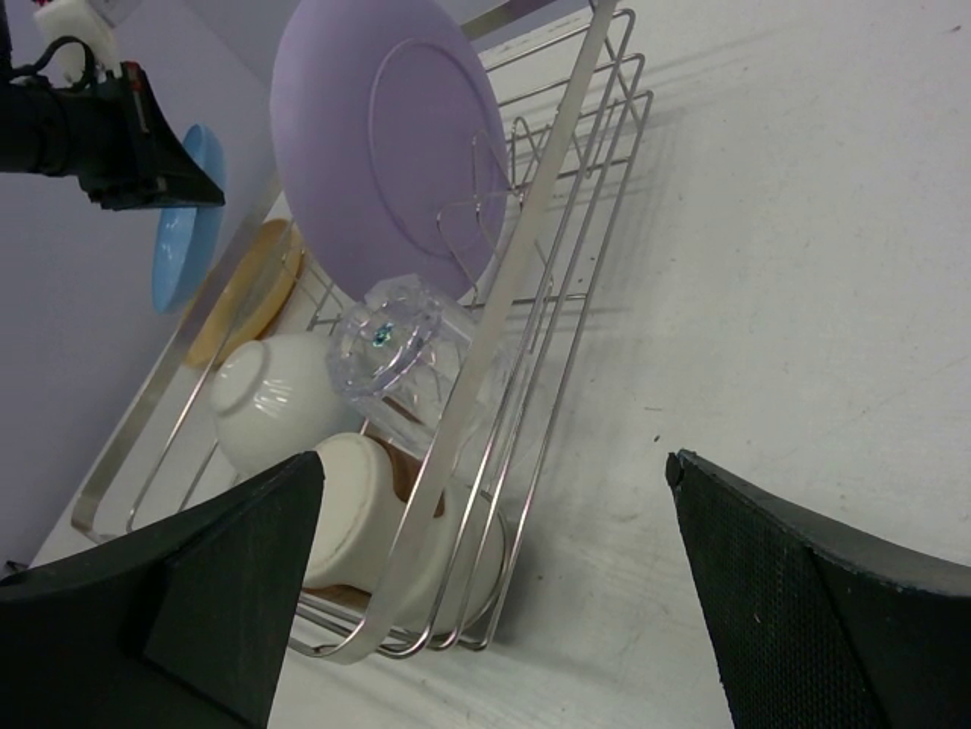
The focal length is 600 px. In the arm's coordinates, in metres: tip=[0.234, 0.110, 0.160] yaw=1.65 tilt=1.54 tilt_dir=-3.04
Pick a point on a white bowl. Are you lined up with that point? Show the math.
White bowl: pixel (275, 403)
Where the gripper would land, going straight down: (704, 597)
Gap right in the picture: about -0.214 m
Gap up in the picture: about 0.134 m
Picture right, in the arm's axes = (cos(yaw), sin(yaw)) = (cos(1.65), sin(1.65)) = (-0.079, 0.997)
Picture up, in the arm's axes = (-sin(yaw), cos(yaw)) = (-0.997, -0.079)
Move = gap right * picture right + gap up * picture up = -0.214 * (-0.079, 0.997) + 0.134 * (-0.997, -0.079) = (-0.117, -0.224) m
New position = tip + move = (0.234, 0.110) + (-0.117, -0.224) = (0.117, -0.114) m
Distance to move = sqrt((-0.117)^2 + (-0.224)^2) = 0.253 m
Lined up (within 0.02 m)? 0.253 >= 0.02, so no
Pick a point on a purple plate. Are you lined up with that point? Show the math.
Purple plate: pixel (383, 99)
Where the gripper would land, going straight down: (704, 597)
Gap right in the picture: about -0.064 m
Gap up in the picture: about 0.225 m
Picture right, in the arm's axes = (cos(yaw), sin(yaw)) = (cos(1.65), sin(1.65)) = (-0.079, 0.997)
Picture up, in the arm's axes = (-sin(yaw), cos(yaw)) = (-0.997, -0.079)
Move = gap right * picture right + gap up * picture up = -0.064 * (-0.079, 0.997) + 0.225 * (-0.997, -0.079) = (-0.219, -0.082) m
New position = tip + move = (0.234, 0.110) + (-0.219, -0.082) = (0.015, 0.028) m
Distance to move = sqrt((-0.219)^2 + (-0.082)^2) = 0.234 m
Lined up (within 0.02 m)? 0.234 >= 0.02, so no
